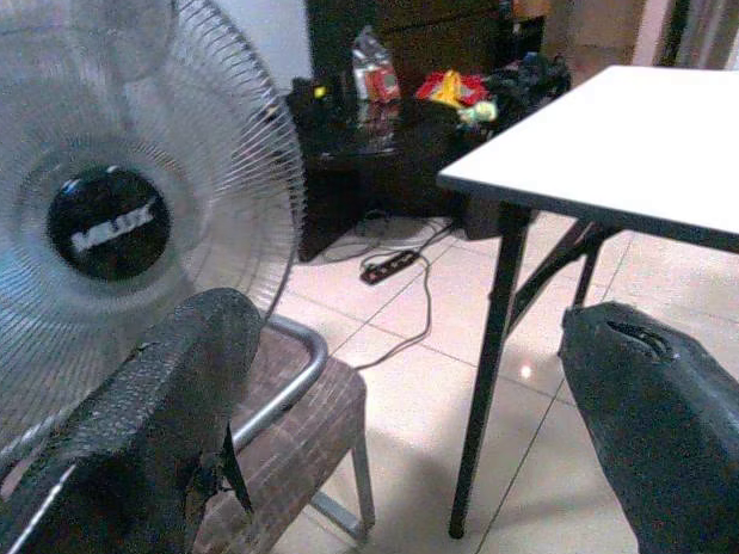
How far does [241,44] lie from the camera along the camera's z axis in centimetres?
27.2

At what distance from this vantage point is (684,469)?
6.6cm

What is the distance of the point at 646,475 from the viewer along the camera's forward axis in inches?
2.87

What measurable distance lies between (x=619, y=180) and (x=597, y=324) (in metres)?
0.504

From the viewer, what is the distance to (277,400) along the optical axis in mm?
578

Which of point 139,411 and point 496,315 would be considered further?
point 496,315

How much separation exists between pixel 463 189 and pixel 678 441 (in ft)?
1.633

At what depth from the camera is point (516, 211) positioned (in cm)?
54.1

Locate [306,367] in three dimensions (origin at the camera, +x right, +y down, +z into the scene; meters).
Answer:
(-0.081, 0.117, 0.624)

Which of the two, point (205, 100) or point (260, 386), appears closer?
point (205, 100)

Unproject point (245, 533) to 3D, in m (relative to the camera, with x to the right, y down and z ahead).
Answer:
(-0.134, 0.278, 0.521)

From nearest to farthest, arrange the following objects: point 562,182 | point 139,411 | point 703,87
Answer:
point 139,411 < point 562,182 < point 703,87

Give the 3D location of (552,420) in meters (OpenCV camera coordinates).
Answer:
(0.381, 0.301, 1.007)

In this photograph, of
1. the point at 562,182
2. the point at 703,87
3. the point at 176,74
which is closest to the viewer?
the point at 176,74

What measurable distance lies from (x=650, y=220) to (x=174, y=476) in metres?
0.483

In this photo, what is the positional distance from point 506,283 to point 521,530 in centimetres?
51.4

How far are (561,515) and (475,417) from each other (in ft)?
1.053

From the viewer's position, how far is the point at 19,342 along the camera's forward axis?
0.793 ft

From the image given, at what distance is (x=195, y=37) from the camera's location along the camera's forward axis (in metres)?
0.262

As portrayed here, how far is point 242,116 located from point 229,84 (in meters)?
0.019

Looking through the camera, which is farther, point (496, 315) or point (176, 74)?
point (496, 315)

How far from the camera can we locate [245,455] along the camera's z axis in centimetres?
54.3

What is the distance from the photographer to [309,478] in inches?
23.60
